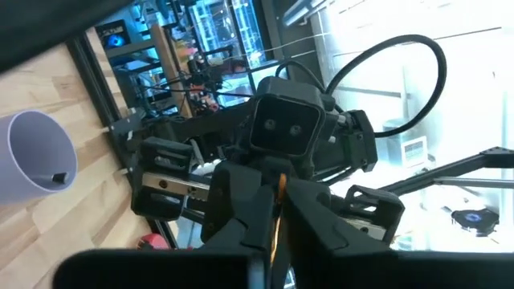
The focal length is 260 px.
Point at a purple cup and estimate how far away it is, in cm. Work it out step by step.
Position in the image: (38, 156)
Opposite edges: (38, 111), (38, 197)
Apparent size = 197 - 111 = 86 px
Actual size: about 7.8 cm
Distance = focal length * actual size / apparent size = 260 * 7.8 / 86 = 23.6 cm
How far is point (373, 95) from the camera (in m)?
3.556
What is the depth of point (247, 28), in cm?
393.5
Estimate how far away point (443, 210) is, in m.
2.859
